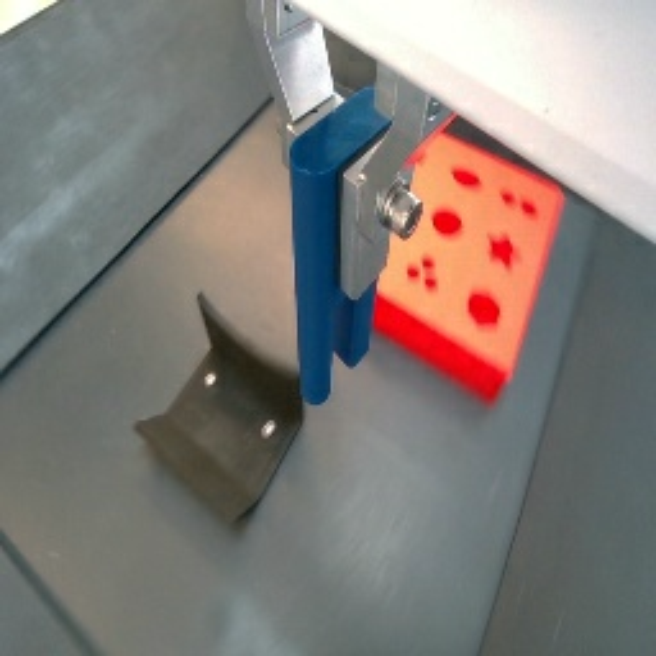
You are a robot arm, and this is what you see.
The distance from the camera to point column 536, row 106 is 62 millimeters.
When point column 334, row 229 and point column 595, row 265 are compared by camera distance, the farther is point column 595, row 265.
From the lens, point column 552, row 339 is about 454 millimeters away.
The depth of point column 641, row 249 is 450 millimeters.
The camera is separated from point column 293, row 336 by 452 millimeters.
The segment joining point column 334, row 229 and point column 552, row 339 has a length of 420 millimeters.
